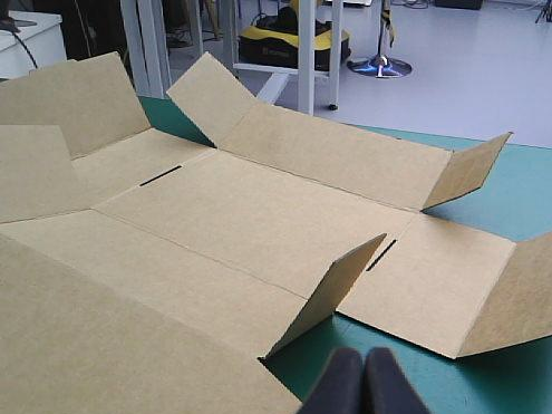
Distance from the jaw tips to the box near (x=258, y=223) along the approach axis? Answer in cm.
Still 40.6 cm.
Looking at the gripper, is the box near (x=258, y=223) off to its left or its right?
The answer is left.
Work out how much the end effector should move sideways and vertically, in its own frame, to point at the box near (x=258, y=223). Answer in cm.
The gripper should go 9.8 cm to the left and 10.0 cm down.
